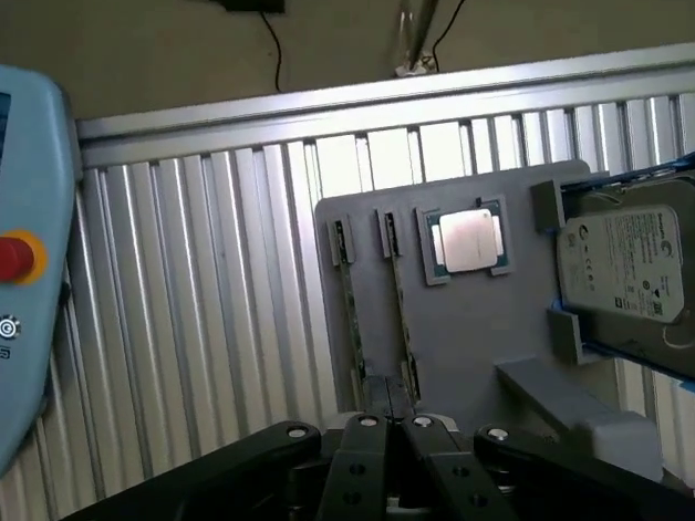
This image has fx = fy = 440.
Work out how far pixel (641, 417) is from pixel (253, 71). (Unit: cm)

120.6 centimeters

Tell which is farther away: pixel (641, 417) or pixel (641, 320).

pixel (641, 320)

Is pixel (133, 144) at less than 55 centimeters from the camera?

yes

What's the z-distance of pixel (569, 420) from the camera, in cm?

21.5 centimeters

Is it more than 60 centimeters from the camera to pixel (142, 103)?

yes

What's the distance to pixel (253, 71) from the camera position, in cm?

117.7 centimeters

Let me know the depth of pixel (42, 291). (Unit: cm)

29.3 centimeters

